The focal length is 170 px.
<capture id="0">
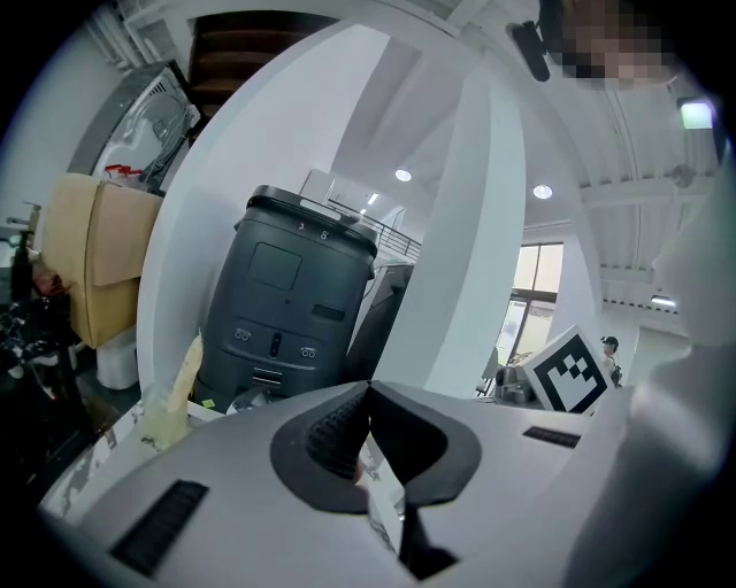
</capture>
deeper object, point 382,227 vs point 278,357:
point 382,227
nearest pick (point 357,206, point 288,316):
point 288,316
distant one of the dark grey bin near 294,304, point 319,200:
point 319,200
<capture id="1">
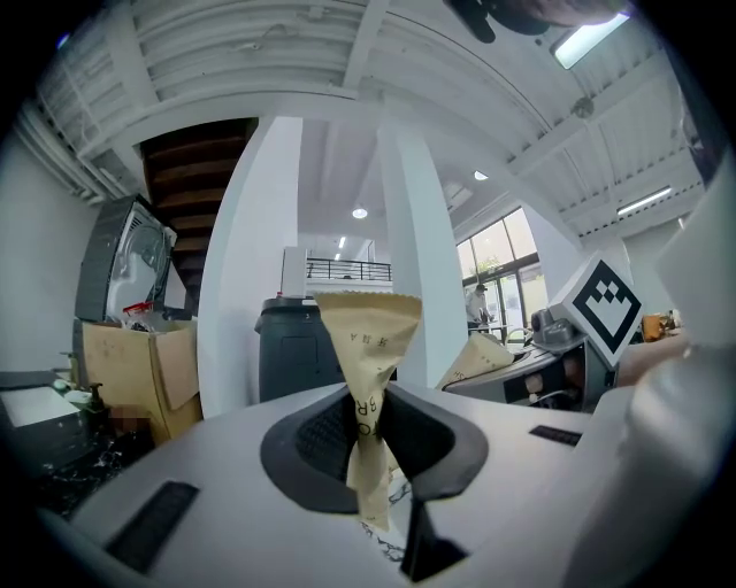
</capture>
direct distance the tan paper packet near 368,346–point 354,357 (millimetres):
9
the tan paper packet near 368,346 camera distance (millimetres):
79
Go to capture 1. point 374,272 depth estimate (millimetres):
6709
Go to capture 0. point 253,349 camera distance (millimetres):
514
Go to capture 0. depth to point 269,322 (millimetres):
525
